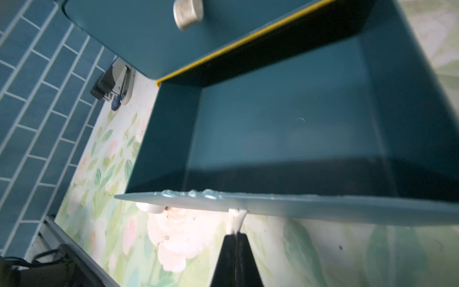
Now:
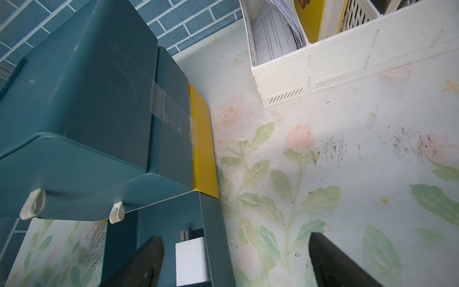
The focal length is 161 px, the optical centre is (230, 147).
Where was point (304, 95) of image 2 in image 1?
out of view
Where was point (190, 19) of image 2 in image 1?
out of view
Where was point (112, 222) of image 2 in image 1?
[180, 13]
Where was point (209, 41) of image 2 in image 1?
out of view
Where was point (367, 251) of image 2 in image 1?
out of view
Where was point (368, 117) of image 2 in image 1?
out of view
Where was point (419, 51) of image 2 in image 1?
out of view
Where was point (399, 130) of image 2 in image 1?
out of view
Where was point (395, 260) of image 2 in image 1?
out of view
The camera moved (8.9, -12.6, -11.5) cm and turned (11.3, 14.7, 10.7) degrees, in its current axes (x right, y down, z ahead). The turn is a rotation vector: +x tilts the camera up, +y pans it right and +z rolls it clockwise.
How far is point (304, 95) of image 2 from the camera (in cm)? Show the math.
In image 1: out of view, so can't triangulate
Depth by eye ≈ 29.5 cm
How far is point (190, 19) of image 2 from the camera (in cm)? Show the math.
In image 1: out of view, so can't triangulate
Depth by eye ≈ 49.6 cm
